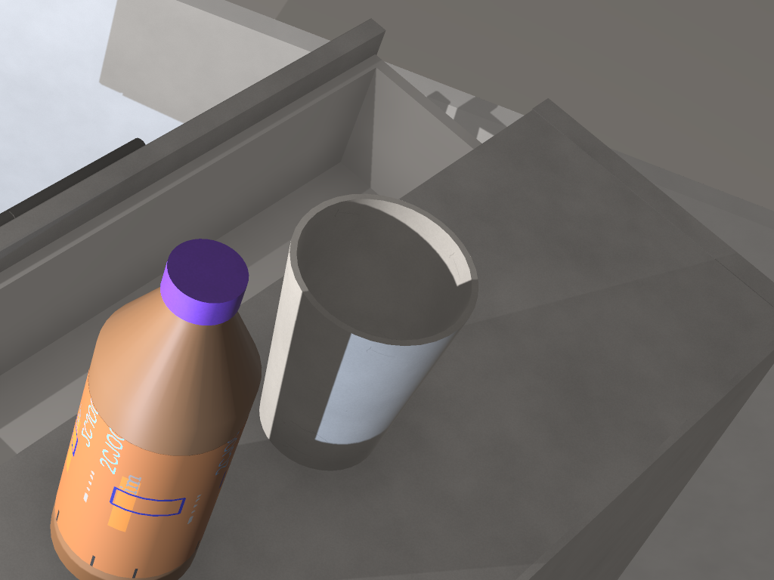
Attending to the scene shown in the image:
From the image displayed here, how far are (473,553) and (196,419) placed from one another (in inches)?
7.96

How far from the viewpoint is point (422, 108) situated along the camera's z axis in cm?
106.8

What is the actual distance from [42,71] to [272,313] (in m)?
0.633

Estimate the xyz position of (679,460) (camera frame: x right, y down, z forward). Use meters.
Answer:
(0.157, 0.092, 0.982)

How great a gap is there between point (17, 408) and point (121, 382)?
0.975 feet

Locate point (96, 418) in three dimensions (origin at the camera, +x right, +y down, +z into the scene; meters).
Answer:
(-0.111, 0.049, 0.695)

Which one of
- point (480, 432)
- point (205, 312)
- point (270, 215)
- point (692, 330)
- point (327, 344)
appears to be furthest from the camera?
point (270, 215)

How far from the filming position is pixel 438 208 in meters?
0.964

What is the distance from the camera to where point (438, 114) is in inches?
41.97

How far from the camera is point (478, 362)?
90.4cm

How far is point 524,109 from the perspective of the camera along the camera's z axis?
10.102 ft

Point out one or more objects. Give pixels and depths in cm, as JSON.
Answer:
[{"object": "cup", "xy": [375, 293], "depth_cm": 83.3}]

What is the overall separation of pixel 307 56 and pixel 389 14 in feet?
6.982

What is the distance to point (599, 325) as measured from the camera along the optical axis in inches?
37.12

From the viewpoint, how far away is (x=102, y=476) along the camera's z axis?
0.711 meters

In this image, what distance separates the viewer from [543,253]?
0.965m

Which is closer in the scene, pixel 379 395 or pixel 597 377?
pixel 379 395

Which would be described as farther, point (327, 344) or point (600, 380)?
point (600, 380)
